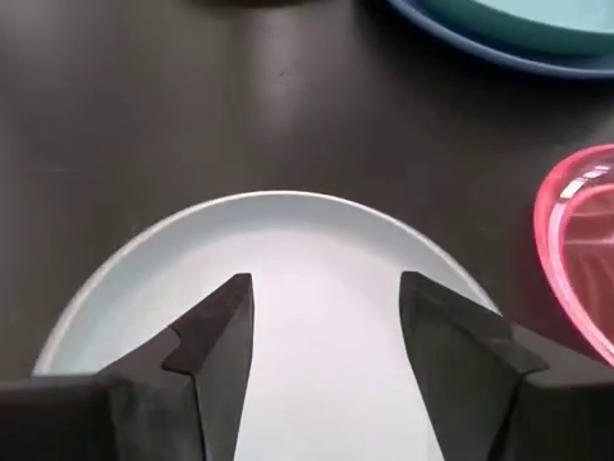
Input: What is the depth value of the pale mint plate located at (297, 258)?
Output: I'd say 0.200 m.
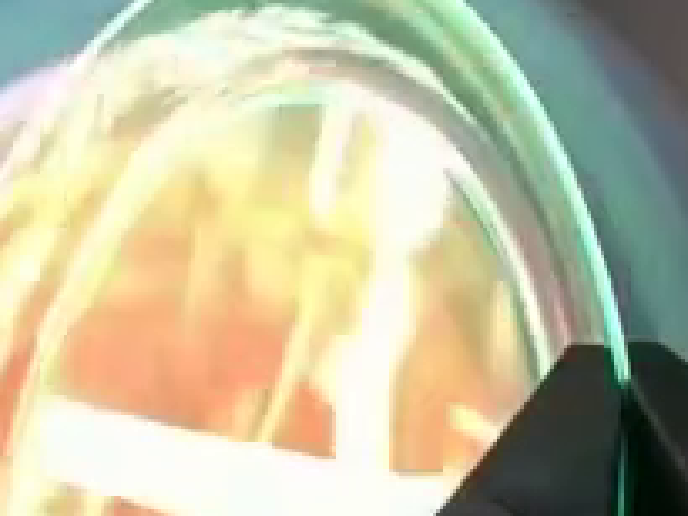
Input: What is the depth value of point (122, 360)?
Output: I'd say 0.205 m.
